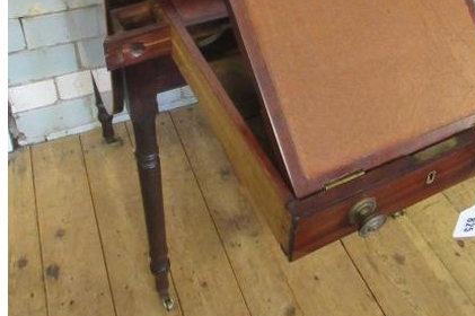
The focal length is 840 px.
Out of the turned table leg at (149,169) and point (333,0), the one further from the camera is the turned table leg at (149,169).
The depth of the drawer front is 119cm.
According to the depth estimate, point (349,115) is 121cm from the camera.
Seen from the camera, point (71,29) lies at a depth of 205cm.
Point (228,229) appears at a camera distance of 197cm.
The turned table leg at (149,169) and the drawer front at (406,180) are 56cm apart.
